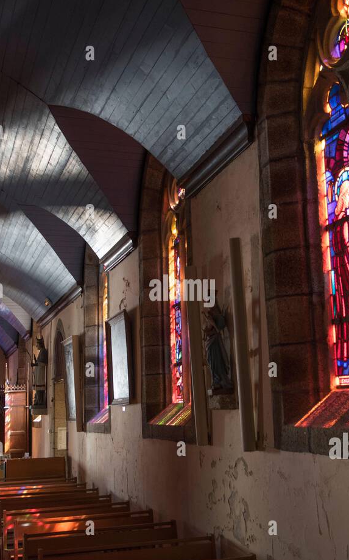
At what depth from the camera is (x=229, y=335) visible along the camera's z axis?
6029 millimetres

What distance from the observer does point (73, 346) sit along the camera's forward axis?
12.9 metres

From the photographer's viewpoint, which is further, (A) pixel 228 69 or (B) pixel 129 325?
(B) pixel 129 325

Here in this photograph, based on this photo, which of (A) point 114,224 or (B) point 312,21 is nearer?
(B) point 312,21

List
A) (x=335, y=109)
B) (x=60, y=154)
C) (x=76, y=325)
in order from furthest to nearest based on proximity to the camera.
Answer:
(x=76, y=325) → (x=60, y=154) → (x=335, y=109)

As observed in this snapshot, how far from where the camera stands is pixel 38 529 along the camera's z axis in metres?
7.19

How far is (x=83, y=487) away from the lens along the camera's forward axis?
1078 centimetres

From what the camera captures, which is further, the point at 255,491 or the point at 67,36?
the point at 67,36

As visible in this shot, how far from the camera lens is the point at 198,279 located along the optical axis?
689 cm

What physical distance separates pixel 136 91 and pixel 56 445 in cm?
1046

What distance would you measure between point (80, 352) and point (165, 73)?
723 cm

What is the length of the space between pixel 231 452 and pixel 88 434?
6.23 metres

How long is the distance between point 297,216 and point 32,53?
13.0ft

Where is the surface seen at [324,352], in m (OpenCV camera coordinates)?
(1.12, 0.54, 5.22)

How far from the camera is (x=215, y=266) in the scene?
6584 mm

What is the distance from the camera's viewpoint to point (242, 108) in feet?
19.1

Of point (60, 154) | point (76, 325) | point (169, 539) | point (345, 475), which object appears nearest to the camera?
point (345, 475)

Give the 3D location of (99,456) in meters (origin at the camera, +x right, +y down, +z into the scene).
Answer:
(-1.20, 2.81, 11.08)

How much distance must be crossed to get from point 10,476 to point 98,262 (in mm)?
4501

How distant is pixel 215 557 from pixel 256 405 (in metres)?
1.44

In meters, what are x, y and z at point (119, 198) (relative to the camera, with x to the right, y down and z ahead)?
(-0.70, -1.04, 9.09)

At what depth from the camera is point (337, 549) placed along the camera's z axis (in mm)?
4387

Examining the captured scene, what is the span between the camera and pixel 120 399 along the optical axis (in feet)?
31.5
